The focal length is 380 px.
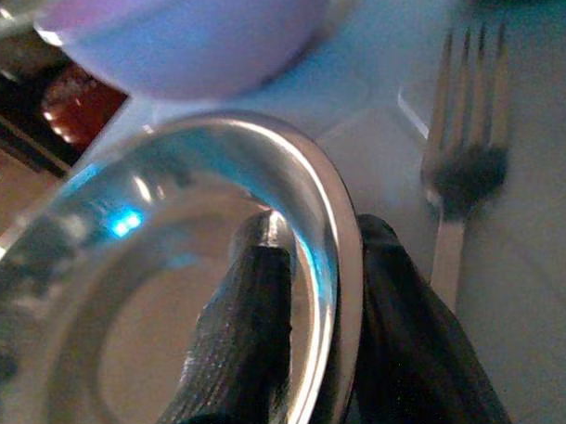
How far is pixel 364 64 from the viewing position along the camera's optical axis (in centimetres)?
15.2

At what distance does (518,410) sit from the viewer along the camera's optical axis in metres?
0.071

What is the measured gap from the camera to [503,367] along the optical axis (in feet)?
0.245

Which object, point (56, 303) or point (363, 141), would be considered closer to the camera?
point (363, 141)

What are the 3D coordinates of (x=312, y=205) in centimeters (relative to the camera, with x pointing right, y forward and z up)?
(0.8, 10.8, 0.2)

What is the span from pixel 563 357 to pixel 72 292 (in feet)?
0.542

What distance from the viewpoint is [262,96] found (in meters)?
0.154

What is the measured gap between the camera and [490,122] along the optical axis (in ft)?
0.352

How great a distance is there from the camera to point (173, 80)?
0.133 metres

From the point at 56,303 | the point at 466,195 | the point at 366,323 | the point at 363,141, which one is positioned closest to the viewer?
the point at 366,323

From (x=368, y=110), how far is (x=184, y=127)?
0.068 metres

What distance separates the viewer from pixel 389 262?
7.4 centimetres

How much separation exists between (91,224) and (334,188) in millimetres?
114

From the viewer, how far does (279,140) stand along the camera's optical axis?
4.58 inches

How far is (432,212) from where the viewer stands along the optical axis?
0.335 feet

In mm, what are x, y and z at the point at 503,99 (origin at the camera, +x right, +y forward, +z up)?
(65, 109, 33)

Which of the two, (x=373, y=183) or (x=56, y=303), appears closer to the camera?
(x=373, y=183)

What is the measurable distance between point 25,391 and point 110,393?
3.1 centimetres

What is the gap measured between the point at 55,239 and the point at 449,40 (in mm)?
174

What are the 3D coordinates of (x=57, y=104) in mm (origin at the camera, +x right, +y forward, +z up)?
(-576, 966, 276)

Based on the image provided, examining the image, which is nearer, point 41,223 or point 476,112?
point 476,112

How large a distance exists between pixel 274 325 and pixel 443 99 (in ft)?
0.308

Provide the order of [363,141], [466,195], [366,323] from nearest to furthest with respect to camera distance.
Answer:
[366,323]
[466,195]
[363,141]
